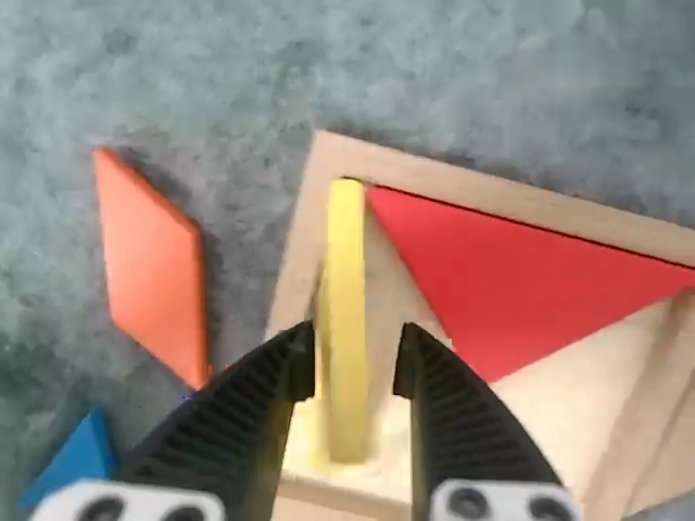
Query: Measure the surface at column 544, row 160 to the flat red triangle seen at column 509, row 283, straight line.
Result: 3.6 cm
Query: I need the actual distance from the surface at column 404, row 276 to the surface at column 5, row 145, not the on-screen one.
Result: 12.2 cm
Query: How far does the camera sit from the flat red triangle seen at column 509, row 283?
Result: 13.4 cm
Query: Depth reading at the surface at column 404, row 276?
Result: 14.2 cm
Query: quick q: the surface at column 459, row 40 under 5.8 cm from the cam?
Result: Nope
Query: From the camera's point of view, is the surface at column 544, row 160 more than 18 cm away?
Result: Nope
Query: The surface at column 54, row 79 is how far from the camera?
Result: 13.7 cm
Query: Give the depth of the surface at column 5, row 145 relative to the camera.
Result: 14.3 cm
